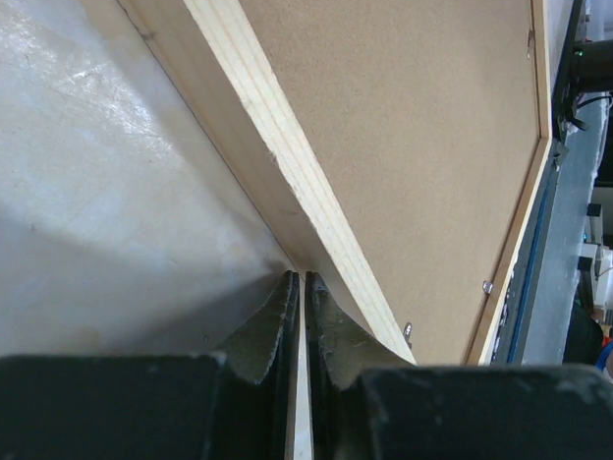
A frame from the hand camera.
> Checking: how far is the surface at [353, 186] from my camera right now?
Approximately 16.9 centimetres.
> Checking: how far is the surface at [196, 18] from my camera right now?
Approximately 9.0 centimetres.
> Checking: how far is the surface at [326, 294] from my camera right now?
Approximately 12.2 centimetres.
